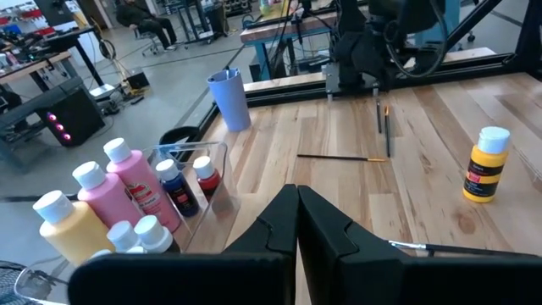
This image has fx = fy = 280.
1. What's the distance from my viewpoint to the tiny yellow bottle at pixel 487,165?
About 0.321 m.
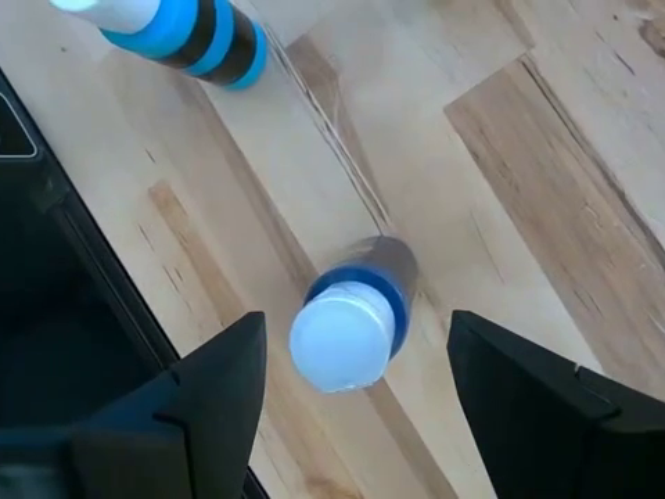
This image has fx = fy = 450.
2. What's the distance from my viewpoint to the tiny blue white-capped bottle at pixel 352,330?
About 0.116 m.
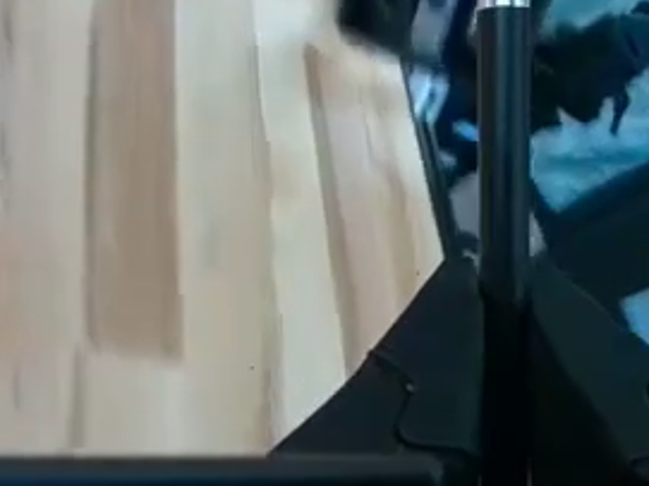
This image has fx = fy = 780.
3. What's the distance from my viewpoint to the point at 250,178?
About 0.392 m.
